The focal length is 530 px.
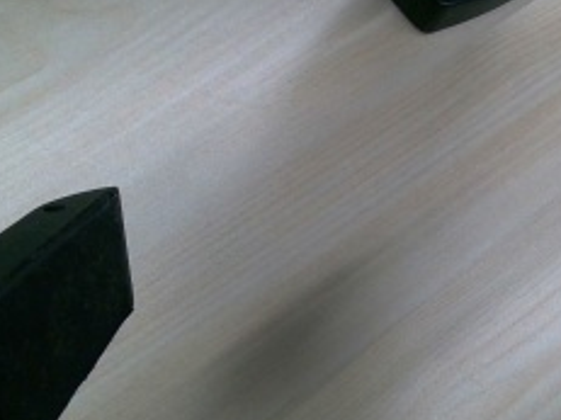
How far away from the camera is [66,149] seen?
0.540ft

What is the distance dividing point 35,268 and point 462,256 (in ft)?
0.407

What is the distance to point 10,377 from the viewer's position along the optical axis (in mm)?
64

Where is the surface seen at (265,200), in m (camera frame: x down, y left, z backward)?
(-0.003, 0.004, -0.161)

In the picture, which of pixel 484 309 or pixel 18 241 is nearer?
pixel 18 241

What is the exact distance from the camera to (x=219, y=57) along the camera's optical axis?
0.171 metres

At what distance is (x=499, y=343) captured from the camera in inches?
5.97

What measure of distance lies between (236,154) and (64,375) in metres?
0.099

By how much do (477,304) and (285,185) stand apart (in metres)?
0.069

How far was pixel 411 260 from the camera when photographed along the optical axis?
0.157m

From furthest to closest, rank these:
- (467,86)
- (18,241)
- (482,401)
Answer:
1. (467,86)
2. (482,401)
3. (18,241)

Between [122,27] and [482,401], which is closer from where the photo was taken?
[482,401]

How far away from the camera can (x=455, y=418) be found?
0.147 m

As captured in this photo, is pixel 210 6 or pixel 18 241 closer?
pixel 18 241

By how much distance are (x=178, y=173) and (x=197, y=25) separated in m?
0.050

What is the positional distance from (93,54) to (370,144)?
0.090 m

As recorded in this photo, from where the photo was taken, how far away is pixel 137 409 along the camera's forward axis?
0.149 m

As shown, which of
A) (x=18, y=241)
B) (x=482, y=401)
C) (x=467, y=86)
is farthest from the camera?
(x=467, y=86)

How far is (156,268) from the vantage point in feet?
0.515

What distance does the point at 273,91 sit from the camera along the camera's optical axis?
0.169 meters

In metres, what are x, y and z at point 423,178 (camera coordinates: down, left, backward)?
(-0.010, -0.045, -0.163)

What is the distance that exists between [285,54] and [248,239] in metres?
0.061

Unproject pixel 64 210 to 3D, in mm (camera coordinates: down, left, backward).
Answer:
(0, 32, -83)
